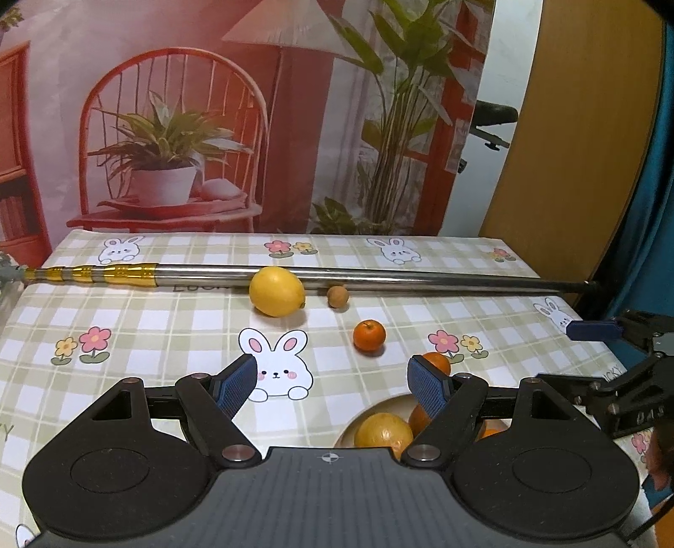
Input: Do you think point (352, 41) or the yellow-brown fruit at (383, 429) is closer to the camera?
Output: The yellow-brown fruit at (383, 429)
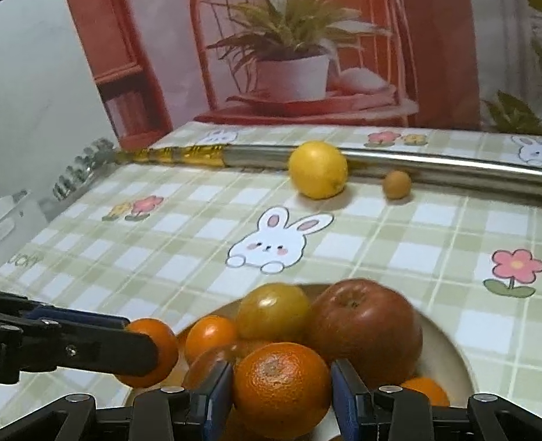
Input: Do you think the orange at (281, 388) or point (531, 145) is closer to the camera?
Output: The orange at (281, 388)
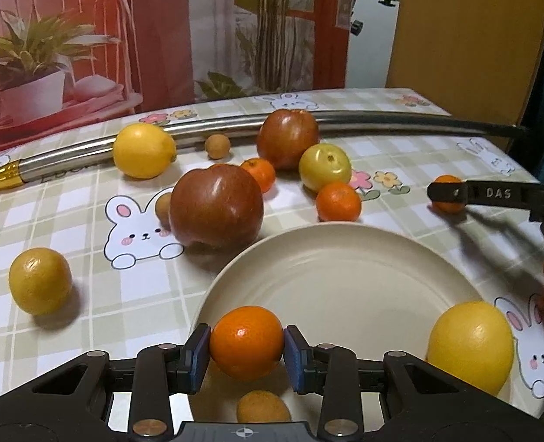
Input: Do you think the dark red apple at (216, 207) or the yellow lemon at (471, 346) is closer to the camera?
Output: The yellow lemon
